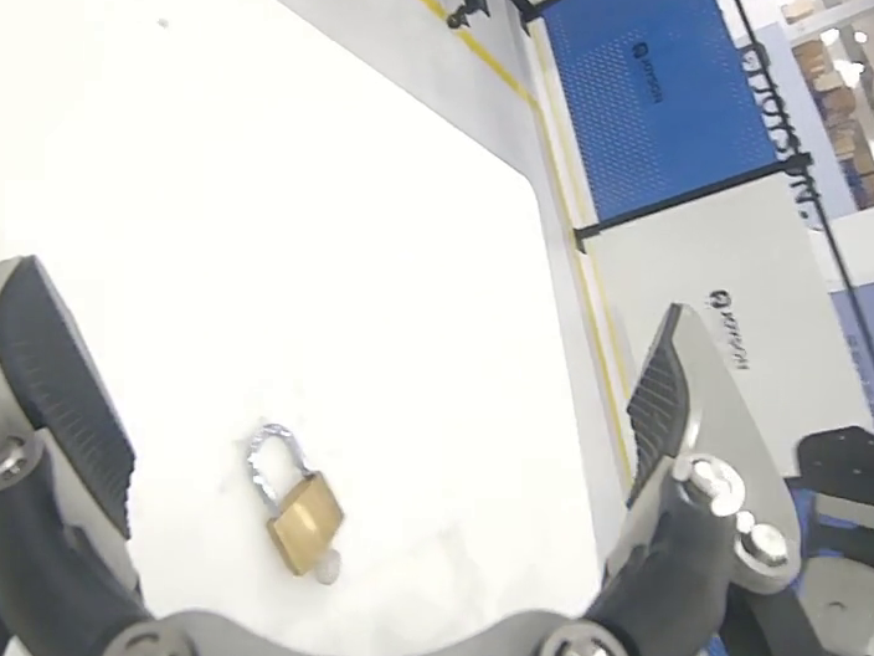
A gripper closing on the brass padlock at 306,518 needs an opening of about 0.04 m.
